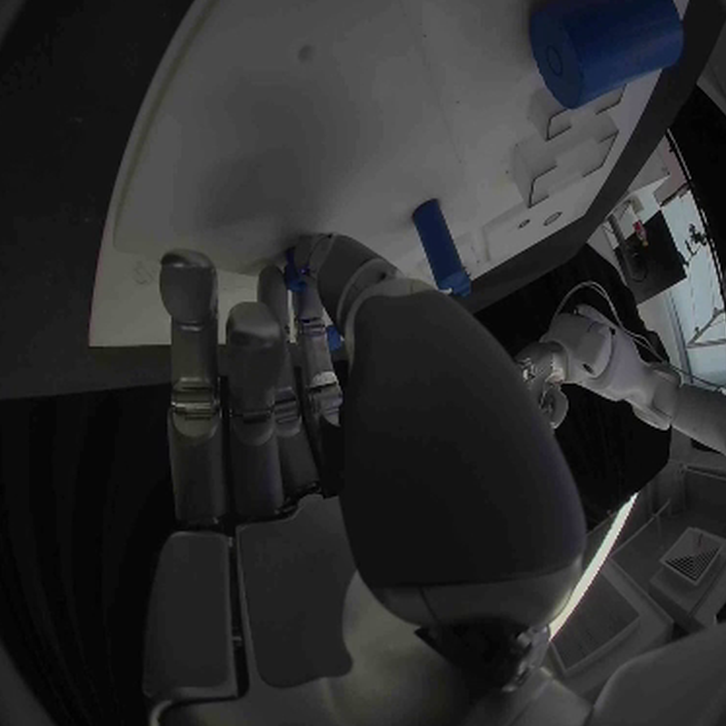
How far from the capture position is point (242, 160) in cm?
6.3

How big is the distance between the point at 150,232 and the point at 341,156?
0.068m

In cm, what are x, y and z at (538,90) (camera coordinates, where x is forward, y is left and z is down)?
(8.0, -8.4, -10.2)

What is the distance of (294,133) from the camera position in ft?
0.206

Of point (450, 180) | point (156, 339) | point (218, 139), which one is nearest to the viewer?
point (218, 139)

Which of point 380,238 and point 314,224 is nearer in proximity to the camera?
point 314,224

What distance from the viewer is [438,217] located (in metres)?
0.122

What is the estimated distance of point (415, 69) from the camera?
0.183 ft

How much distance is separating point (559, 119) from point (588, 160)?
0.055m

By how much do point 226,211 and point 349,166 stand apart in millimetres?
45

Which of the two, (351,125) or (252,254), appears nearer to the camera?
(351,125)

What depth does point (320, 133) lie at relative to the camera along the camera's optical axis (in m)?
0.066

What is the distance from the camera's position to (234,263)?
103 millimetres

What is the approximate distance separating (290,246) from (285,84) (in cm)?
6.5

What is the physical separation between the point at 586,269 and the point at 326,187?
5.190 ft

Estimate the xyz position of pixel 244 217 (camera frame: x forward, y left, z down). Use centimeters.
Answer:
(8.2, 4.3, -4.1)

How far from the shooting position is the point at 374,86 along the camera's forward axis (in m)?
0.058

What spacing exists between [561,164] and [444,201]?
80 millimetres

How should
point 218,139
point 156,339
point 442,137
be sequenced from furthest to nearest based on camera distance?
point 156,339
point 442,137
point 218,139

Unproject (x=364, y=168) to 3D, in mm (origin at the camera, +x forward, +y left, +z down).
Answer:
(87, -1, -58)

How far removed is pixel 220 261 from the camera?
0.097m

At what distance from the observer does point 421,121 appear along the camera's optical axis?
0.075 meters

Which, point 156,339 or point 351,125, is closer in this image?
point 351,125
